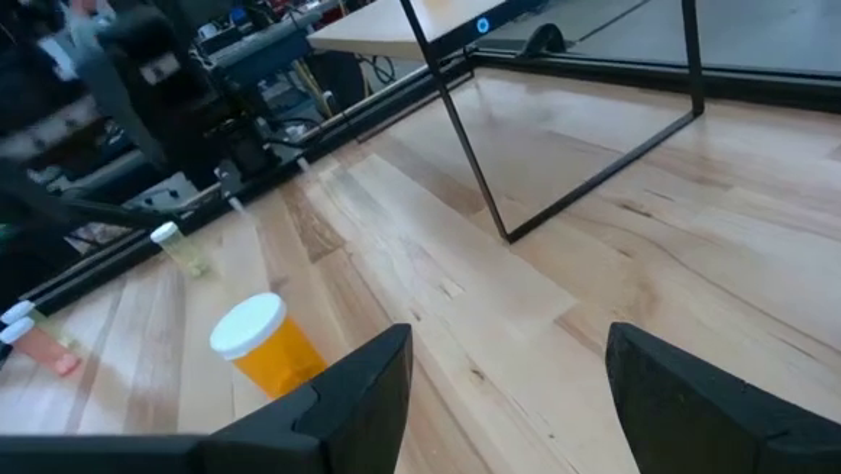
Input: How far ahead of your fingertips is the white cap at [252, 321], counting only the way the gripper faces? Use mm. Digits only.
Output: 141
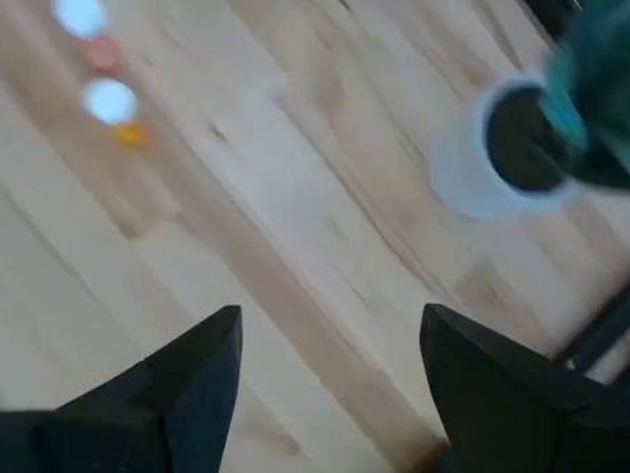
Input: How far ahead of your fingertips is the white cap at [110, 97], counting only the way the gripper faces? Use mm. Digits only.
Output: 202
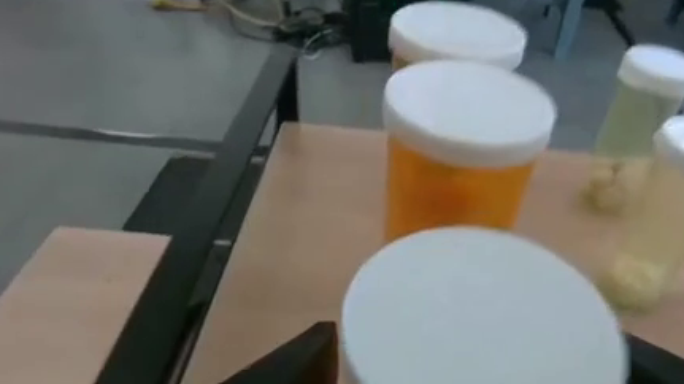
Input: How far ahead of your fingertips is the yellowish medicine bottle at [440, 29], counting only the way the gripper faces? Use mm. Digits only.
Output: 86
